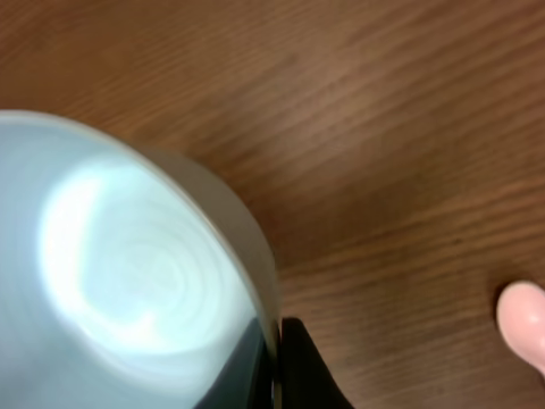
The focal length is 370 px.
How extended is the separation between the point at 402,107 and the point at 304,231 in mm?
95

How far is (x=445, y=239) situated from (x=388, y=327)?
0.217 ft

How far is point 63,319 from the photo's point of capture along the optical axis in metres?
0.139

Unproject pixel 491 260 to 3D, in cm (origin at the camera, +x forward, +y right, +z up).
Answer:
(21.9, 13.0, -3.3)

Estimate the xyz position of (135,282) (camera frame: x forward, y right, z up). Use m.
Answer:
(0.135, -0.050, -0.029)

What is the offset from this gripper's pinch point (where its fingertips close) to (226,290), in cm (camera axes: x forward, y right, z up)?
(3.2, -1.5, 0.5)

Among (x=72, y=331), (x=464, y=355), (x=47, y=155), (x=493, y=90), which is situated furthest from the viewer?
(x=464, y=355)

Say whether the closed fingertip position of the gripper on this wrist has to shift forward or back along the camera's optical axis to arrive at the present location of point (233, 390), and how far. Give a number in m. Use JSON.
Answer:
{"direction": "back", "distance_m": 0.036}

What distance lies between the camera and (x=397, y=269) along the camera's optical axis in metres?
0.228

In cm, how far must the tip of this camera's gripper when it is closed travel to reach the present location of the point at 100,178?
8.1

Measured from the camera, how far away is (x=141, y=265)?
0.435 ft

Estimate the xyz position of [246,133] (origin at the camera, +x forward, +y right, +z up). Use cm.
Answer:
(23.5, -1.6, 4.5)

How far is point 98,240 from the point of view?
134mm

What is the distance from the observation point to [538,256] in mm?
214

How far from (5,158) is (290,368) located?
10.6 centimetres

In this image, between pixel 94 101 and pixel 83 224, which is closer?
pixel 83 224

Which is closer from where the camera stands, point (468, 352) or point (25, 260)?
point (25, 260)

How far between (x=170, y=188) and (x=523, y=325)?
21.2 cm

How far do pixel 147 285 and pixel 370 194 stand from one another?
0.145m

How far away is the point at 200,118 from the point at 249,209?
0.067 meters

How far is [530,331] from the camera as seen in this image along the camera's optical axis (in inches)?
8.26

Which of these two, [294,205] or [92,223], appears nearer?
[92,223]

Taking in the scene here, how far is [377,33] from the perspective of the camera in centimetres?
21.5

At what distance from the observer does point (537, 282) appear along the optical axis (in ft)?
0.706

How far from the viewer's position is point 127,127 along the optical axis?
0.815ft

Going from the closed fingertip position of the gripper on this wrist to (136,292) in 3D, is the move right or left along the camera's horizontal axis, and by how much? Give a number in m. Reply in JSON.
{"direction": "left", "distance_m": 0.050}

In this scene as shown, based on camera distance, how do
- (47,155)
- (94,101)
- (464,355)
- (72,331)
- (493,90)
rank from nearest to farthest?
(47,155) → (72,331) → (493,90) → (464,355) → (94,101)
